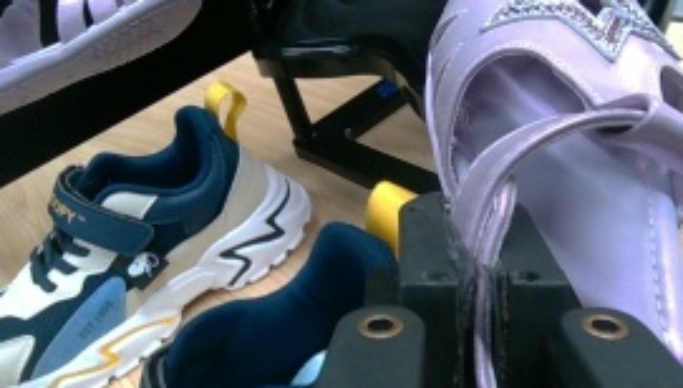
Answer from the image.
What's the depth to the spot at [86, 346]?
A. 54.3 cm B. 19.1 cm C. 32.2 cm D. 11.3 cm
C. 32.2 cm
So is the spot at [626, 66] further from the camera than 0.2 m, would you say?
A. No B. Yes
A. No
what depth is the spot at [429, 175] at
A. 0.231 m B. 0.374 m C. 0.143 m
B. 0.374 m
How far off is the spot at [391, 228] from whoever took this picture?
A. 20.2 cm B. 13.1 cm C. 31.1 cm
A. 20.2 cm
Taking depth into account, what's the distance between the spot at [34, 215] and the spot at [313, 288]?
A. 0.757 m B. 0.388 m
B. 0.388 m
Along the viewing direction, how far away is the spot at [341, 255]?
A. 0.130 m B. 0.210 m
B. 0.210 m
